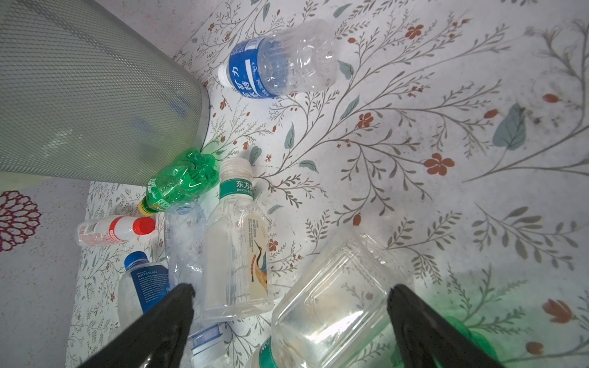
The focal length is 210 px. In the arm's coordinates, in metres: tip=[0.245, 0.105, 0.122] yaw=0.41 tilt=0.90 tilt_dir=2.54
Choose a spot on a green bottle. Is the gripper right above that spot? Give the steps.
Green bottle: pixel (179, 183)
Where the gripper would land: (337, 281)
Error right in the picture ≈ -0.231 m
Error up in the picture ≈ 0.096 m
Picture right, in the arm's axes = (cos(yaw), sin(yaw)) = (cos(0.41), sin(0.41)) = (0.917, 0.399)
Picture up, in the arm's axes = (-sin(yaw), cos(yaw)) = (-0.399, 0.917)
Move = error right × picture right + error up × picture up = -0.231 × (0.917, 0.399) + 0.096 × (-0.399, 0.917) = (-0.250, -0.004) m
New position = tip + move = (0.245, 0.105) + (-0.250, -0.004) = (-0.005, 0.101) m
Length of the move = √((-0.250)² + (-0.004)²) = 0.250 m
Lined up (within 0.02 m)? 0.250 ≥ 0.02, so no
